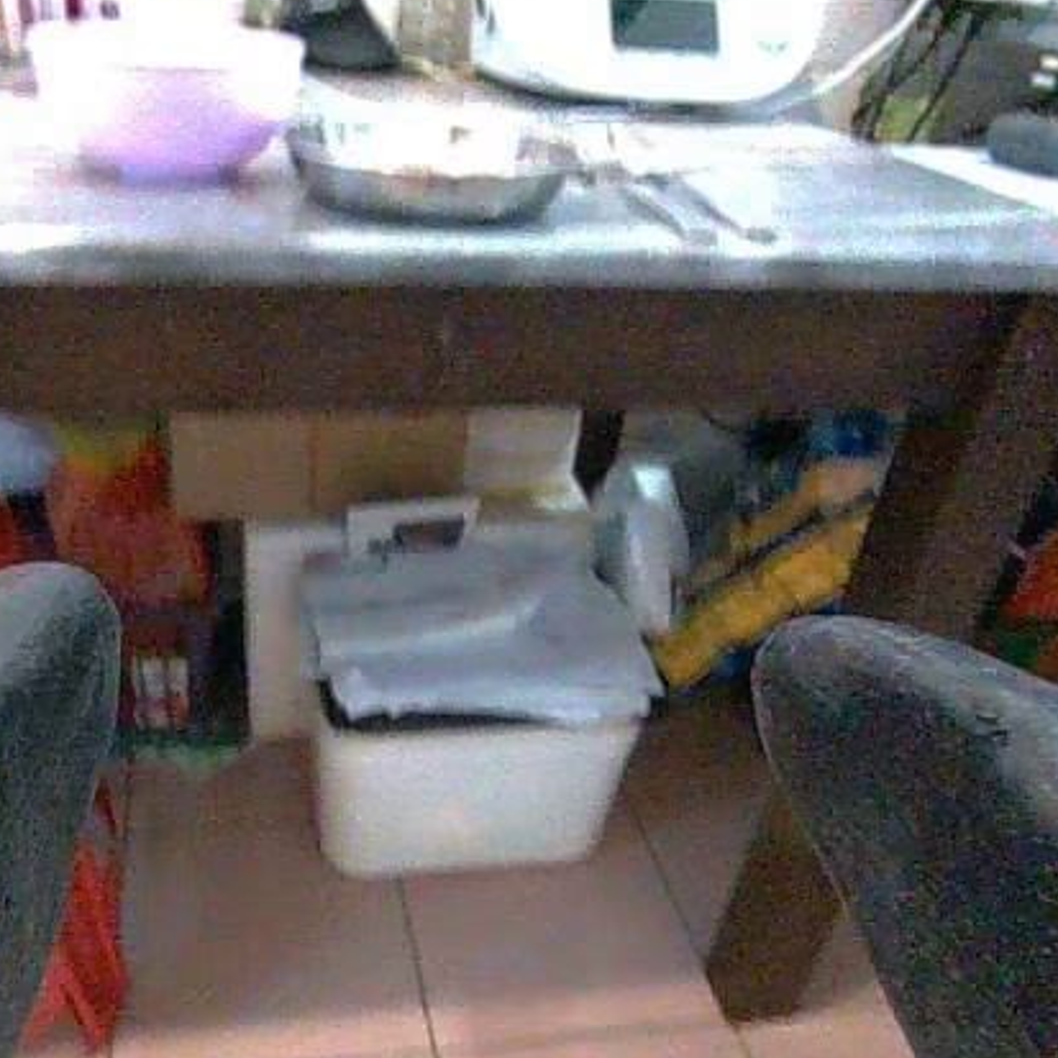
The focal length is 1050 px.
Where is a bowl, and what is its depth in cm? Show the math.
Location: (167, 106)
Edges: (42, 99), (296, 106)
Apparent size = √((296 − 42)² + (106 − 99)²) = 254 px
Physical size ≈ 13.0 cm
Depth = focal length × physical size ÷ apparent size = 1050 × 13.0 ÷ 254 = 53.7 cm
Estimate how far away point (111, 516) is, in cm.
111.1
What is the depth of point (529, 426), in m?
1.171
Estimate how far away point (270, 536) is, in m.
1.104
